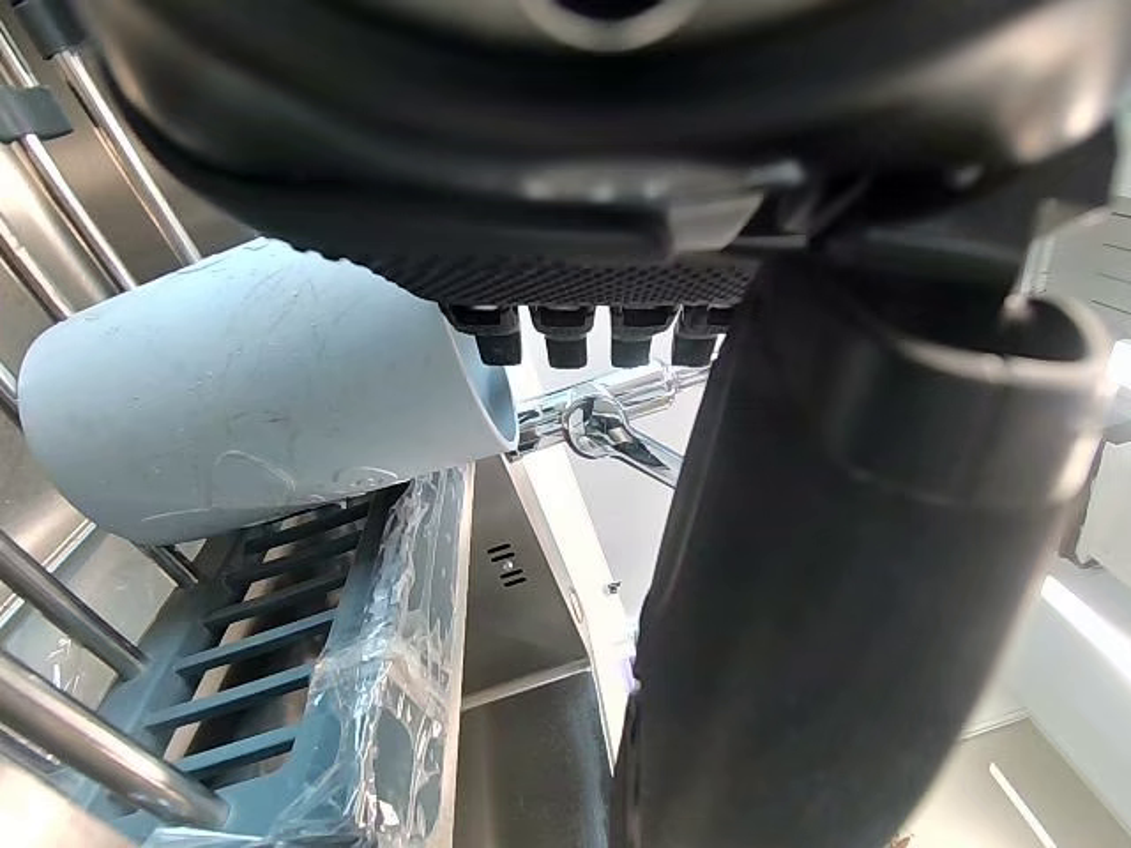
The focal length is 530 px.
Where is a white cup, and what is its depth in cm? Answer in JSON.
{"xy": [269, 380], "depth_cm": 13.1}
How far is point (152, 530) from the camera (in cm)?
15.8
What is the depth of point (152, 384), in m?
0.132
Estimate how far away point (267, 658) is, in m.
0.152
